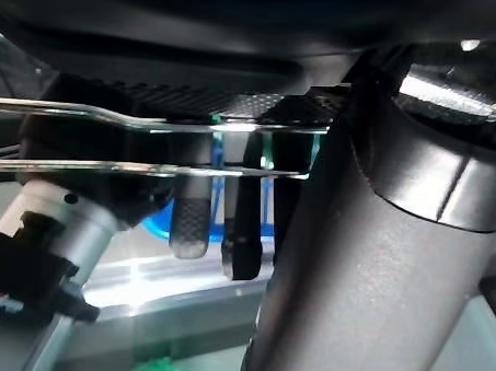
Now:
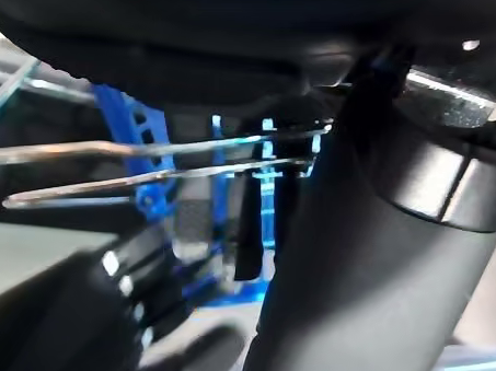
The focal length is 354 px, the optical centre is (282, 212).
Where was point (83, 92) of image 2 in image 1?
hidden
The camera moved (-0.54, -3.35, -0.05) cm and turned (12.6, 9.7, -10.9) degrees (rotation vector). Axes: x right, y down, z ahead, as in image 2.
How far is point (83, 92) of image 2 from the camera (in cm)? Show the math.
In image 1: hidden, so can't triangulate
Estimated depth ≈ 55.9 cm
